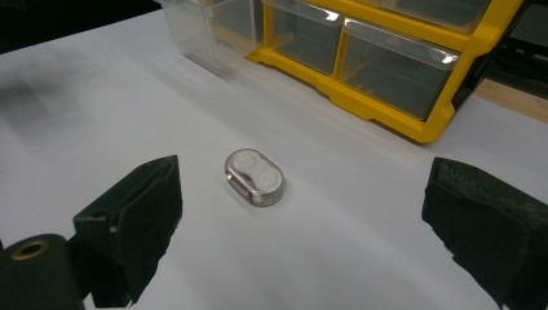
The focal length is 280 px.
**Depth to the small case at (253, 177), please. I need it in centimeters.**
26.0 centimeters

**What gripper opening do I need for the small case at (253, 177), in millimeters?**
42 millimeters

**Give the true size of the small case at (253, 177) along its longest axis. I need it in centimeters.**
6.4 centimeters

